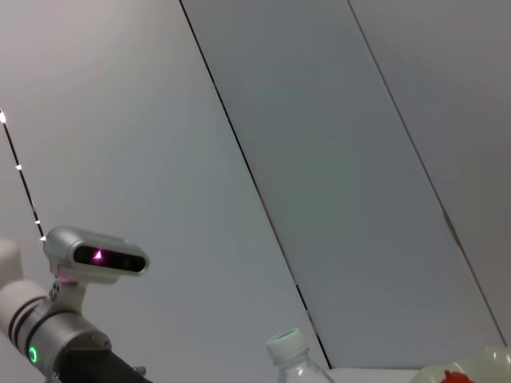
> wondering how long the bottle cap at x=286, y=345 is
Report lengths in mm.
31 mm
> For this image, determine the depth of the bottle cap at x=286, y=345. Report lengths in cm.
40.1 cm
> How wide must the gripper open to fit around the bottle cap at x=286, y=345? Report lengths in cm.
2.1 cm
